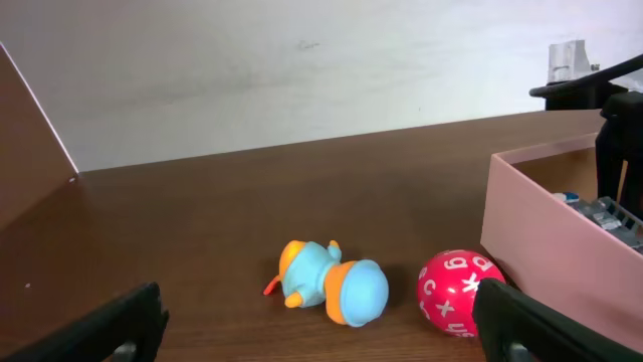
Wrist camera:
Say whether the blue-and-orange duck toy is left of the gripper.
No

I need to center on the red ball. Shift left or right?
Right

fingertips to the red ball, forward component along the tool axis only? (Unit: mm)
114 millimetres

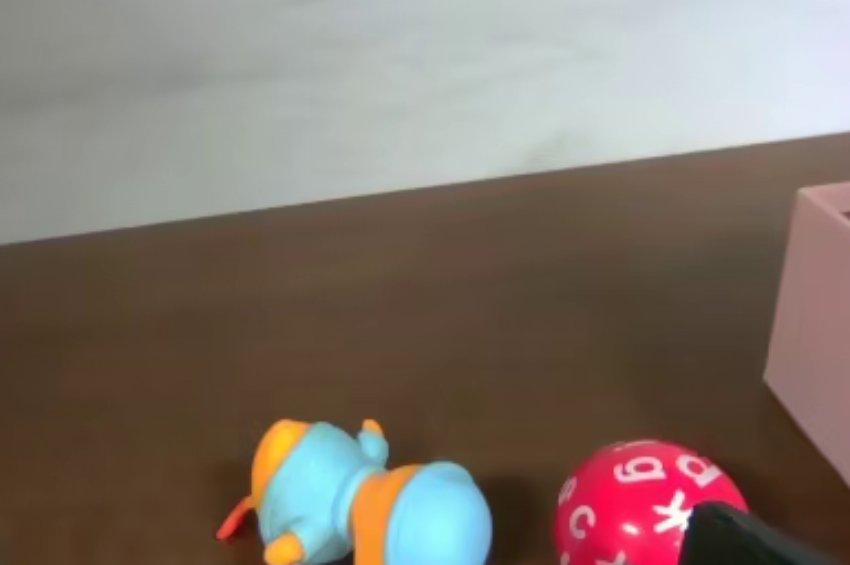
Say whether the blue-and-orange duck toy is left of the gripper.
No

I need to center on the red ball. Shift left or right?
Right

fingertips to the red ball, forward component along the tool axis only? (Unit: mm)
113 millimetres

